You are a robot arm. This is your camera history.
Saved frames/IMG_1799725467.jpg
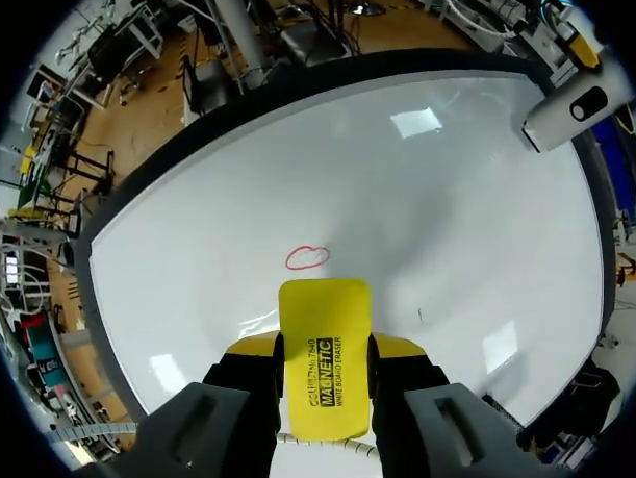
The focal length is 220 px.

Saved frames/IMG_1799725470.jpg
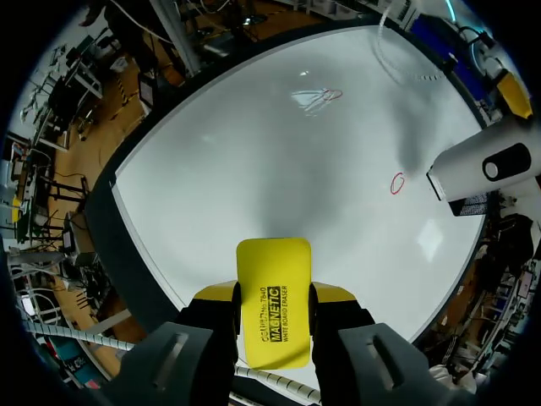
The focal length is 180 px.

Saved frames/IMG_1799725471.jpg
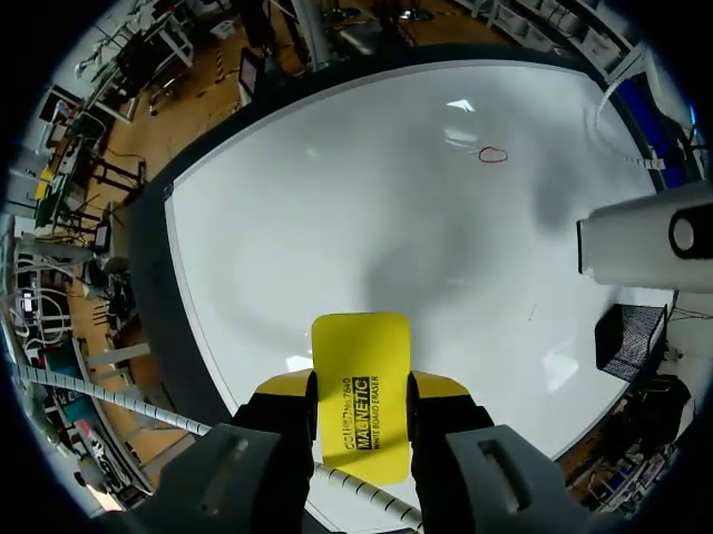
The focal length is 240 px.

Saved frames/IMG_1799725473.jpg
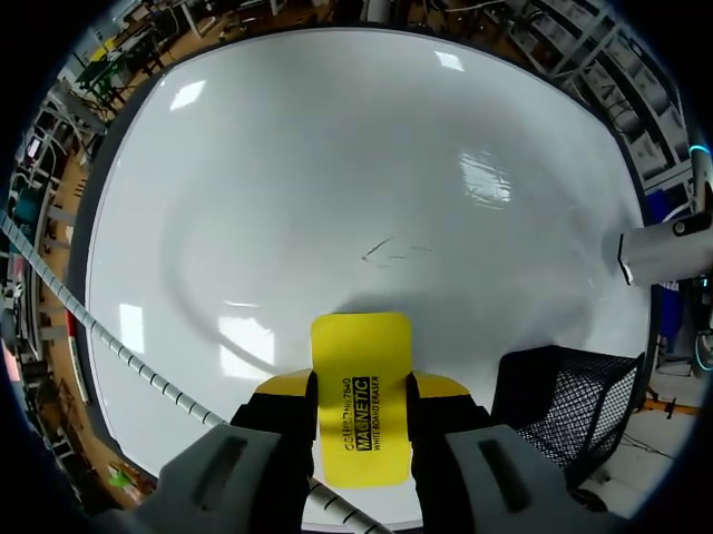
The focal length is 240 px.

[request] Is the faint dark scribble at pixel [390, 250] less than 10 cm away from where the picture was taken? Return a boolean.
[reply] False
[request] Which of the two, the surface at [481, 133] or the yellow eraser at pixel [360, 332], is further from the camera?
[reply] The surface at [481, 133].
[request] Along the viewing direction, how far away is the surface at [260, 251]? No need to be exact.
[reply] About 15 cm.
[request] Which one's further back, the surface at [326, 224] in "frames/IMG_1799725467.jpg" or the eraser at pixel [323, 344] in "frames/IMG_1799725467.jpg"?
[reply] The surface at [326, 224] in "frames/IMG_1799725467.jpg".
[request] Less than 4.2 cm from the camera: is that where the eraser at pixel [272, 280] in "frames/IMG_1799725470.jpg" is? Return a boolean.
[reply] False
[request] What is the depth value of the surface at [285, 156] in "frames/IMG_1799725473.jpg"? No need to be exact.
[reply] About 16 cm.
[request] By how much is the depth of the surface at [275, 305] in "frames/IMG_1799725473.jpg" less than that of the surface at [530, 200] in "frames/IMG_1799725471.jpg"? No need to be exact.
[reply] 5 cm.
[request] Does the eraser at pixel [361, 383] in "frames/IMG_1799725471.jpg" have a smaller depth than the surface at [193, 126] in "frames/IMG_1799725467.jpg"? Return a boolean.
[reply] True
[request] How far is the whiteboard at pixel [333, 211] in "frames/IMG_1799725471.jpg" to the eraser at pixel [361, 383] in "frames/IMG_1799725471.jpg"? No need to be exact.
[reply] About 15 cm.
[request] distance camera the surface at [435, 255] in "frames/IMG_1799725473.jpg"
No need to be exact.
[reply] About 15 cm.
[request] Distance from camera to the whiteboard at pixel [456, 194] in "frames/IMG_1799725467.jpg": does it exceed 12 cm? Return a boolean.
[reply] True
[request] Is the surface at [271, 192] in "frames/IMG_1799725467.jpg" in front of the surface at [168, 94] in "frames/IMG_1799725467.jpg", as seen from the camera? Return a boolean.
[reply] True
